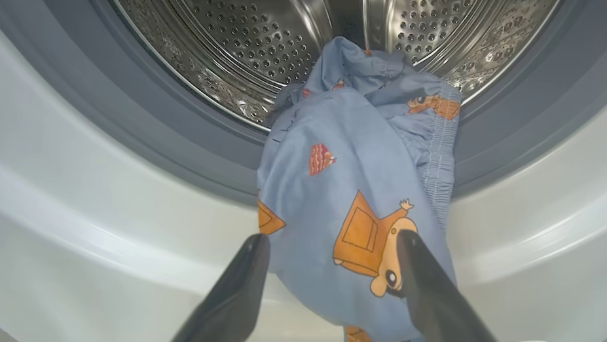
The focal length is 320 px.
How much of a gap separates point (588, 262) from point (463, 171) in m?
0.13

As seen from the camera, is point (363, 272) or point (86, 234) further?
point (86, 234)

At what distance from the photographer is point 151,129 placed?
191 millimetres

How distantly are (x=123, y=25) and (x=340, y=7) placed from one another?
0.30 m

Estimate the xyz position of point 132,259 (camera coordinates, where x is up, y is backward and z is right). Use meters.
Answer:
(-0.059, -0.224, -0.113)

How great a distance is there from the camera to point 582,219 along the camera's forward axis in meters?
0.19

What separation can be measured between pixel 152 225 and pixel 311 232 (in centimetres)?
11.8

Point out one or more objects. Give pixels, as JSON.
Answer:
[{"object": "grey rubber ring", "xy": [119, 105]}, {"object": "perforated steel drum", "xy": [219, 33]}]

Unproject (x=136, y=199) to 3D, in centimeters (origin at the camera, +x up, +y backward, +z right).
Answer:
(-1.8, -20.4, -10.0)

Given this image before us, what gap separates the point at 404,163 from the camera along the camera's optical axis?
167 mm

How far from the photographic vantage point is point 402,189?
6.26 inches

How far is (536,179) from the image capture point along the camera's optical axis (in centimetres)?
18.7

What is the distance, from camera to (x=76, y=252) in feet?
0.69

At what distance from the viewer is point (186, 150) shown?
0.20 m

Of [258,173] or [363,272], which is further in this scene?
[258,173]

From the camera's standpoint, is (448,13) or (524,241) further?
(448,13)

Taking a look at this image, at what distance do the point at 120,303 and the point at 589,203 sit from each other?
33.3 centimetres

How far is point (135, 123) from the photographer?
7.14 inches
